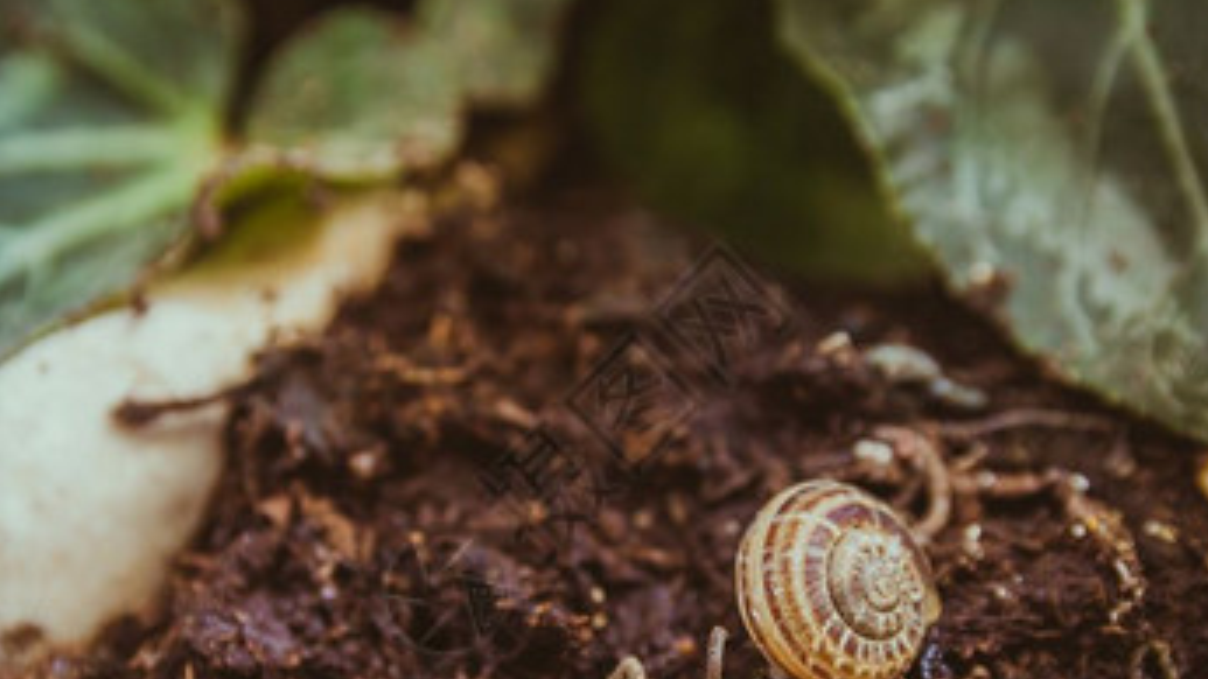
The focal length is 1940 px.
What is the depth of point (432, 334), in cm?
22.0
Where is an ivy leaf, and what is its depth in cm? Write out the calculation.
Pixel: (358, 99)
Edges: (257, 92), (460, 103)
Size in the image = √((460 − 257)² + (103 − 92)²) = 203 px
Real size ≈ 2.5 cm
Depth = focal length × real size ÷ size in the image = 1940 × 2.5 ÷ 203 = 23.9 cm
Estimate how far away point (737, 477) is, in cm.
20.3
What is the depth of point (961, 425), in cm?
20.6
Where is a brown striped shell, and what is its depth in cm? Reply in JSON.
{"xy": [835, 589], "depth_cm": 18.3}
